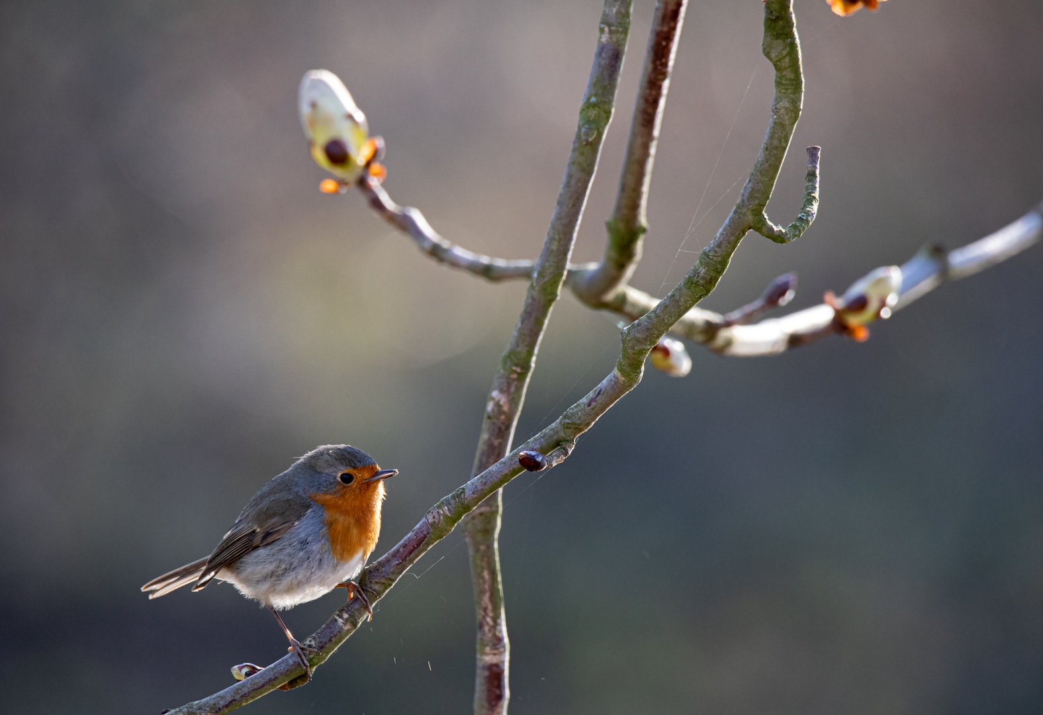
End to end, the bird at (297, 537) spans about 13.0 centimeters.
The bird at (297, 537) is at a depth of 57.0 centimeters.
